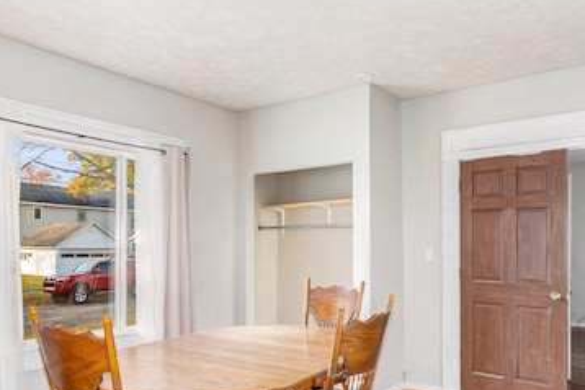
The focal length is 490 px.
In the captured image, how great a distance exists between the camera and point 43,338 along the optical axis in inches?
72.1

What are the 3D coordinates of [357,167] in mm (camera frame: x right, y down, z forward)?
(562, -222, 4236)

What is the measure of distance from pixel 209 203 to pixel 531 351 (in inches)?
123

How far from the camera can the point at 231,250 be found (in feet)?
16.3

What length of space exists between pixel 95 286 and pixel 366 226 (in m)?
2.27

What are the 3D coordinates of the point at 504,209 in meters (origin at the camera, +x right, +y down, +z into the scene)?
(1.75, 0.13, 3.97)

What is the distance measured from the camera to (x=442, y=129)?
445 cm

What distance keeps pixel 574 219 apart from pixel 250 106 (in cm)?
554

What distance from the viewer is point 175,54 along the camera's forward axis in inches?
145

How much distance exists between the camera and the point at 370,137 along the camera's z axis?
13.8ft

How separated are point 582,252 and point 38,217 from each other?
732 cm

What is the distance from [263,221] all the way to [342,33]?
2433 millimetres

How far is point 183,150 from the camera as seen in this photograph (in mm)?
4449

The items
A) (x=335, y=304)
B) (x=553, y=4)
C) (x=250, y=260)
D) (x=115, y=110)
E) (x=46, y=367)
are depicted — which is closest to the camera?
(x=46, y=367)

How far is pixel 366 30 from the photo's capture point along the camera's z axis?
3236mm

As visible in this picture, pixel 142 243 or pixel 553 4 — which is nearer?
pixel 553 4

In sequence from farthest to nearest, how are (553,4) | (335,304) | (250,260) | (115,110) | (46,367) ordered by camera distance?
(250,260) > (115,110) > (335,304) > (553,4) > (46,367)

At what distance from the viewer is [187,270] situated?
13.9ft

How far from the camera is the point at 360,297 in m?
3.26

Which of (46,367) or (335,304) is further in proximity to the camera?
(335,304)

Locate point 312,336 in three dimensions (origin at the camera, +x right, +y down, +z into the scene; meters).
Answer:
(0.13, 0.87, 2.88)

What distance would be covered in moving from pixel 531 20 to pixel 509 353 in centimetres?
249

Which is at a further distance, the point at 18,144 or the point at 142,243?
the point at 142,243
